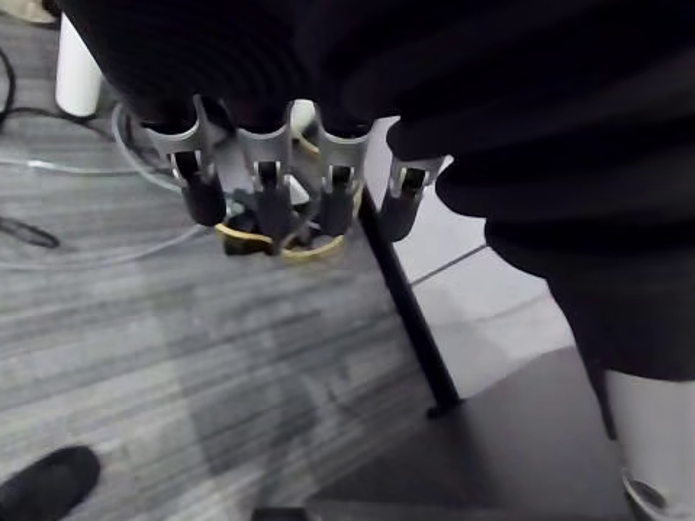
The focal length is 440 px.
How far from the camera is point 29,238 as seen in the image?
0.615 metres

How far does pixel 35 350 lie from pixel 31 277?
0.104 m

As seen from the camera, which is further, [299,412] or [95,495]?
[299,412]

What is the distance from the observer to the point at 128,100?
0.329ft

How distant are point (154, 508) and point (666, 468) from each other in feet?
2.123

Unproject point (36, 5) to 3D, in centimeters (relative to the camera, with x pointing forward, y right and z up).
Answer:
(71.6, -48.8, 39.8)

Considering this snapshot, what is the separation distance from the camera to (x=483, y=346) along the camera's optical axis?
78.0cm

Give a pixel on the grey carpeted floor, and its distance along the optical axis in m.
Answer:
[74, 366], 0.577 m

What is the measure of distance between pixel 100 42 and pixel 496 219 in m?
0.076

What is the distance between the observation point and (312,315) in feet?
2.694

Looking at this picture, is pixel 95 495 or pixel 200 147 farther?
pixel 95 495

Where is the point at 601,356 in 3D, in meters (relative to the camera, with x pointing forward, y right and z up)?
(0.072, 0.041, -0.016)

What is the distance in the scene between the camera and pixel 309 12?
64 mm

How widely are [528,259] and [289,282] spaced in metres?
0.768

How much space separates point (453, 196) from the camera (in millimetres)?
75

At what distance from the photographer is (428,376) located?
0.891m

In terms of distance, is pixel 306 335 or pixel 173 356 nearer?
pixel 173 356

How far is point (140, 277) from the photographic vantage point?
0.675m
